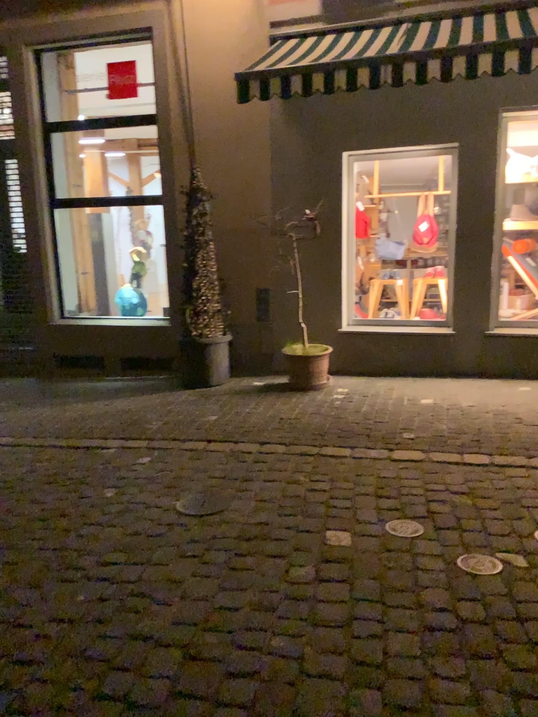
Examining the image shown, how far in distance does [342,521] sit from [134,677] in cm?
141

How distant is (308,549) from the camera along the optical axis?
2803 millimetres

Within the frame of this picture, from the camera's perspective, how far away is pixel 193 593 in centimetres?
245

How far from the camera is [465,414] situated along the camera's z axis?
4.66 m

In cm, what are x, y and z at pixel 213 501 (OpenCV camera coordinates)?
(-32, 87, 341)

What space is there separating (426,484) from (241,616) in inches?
64.4

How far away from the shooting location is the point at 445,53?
4051 mm

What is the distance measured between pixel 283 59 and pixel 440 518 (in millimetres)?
3513

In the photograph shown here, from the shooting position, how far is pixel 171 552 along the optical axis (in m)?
2.82

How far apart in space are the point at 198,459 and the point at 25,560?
1.50 meters

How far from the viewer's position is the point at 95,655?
2082 millimetres

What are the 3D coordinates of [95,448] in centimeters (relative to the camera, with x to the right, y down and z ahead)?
(-131, 74, 450)

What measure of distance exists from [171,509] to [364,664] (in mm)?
1591

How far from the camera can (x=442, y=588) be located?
244 cm

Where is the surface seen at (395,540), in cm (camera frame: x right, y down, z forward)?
(61, 92, 286)

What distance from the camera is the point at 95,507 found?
3406 mm

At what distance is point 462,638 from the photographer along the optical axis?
6.93ft

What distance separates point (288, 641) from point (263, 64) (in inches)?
162
